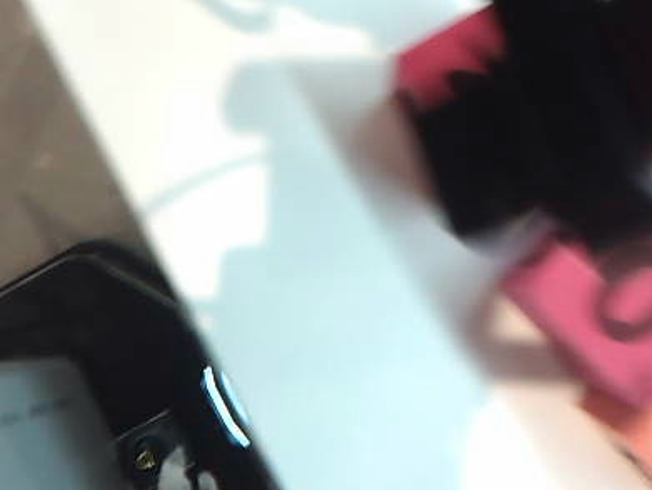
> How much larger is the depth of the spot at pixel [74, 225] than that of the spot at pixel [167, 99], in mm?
approximately 755 millimetres
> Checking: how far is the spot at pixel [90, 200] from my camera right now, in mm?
approximately 1049 millimetres
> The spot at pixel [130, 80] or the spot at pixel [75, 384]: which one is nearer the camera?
the spot at pixel [130, 80]
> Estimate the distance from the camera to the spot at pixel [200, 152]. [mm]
approximately 294 millimetres
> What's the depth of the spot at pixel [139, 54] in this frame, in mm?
approximately 297 millimetres
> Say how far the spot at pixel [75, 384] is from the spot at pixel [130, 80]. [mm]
approximately 654 millimetres
